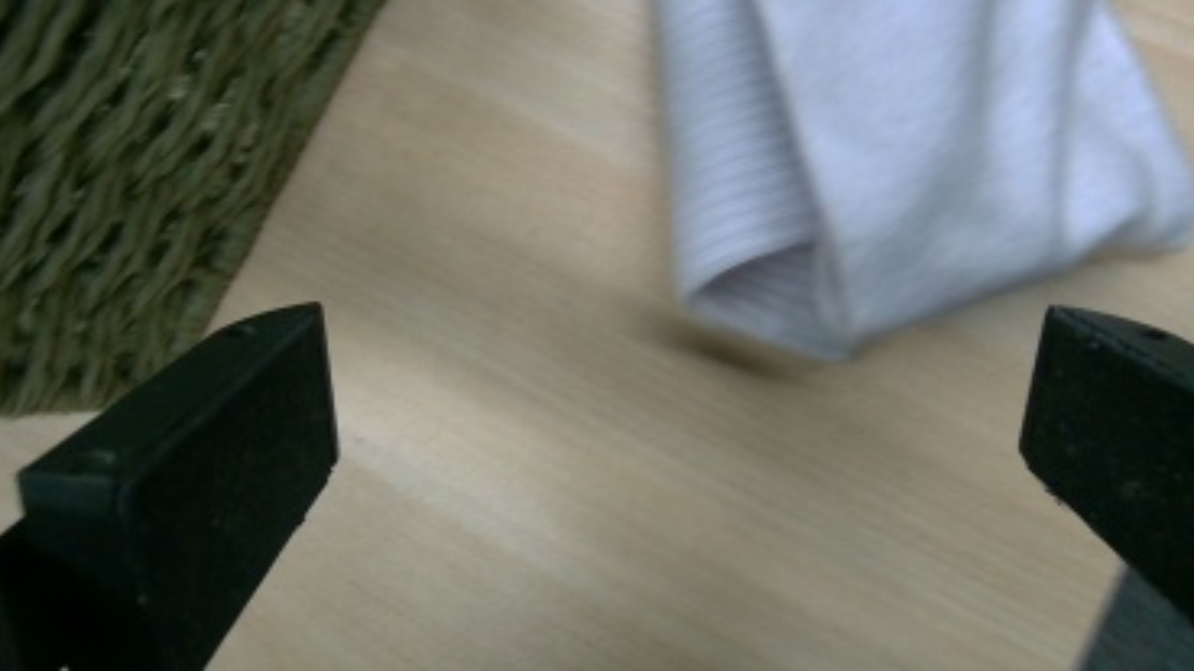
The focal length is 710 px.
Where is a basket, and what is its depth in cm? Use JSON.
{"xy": [124, 105], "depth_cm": 10.5}
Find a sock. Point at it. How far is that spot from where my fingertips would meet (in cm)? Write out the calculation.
Where the fingertips would meet: pixel (667, 322), depth ≈ 11.2 cm
Sock: pixel (903, 105), depth ≈ 10.4 cm
Ahead = object depth − fingertip depth = 10.4 − 11.2 = -0.8 cm
Right of the fingertips ≈ 3.4 cm
Down from the fingertips ≈ -3.3 cm
Straight-line distance = √(ahead² + right² + down²) = √((-0.8)² + 3.4² + (-3.3)²) = 4.8 cm
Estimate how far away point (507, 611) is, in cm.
14.3
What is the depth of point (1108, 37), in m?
0.130
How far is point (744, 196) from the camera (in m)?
0.121
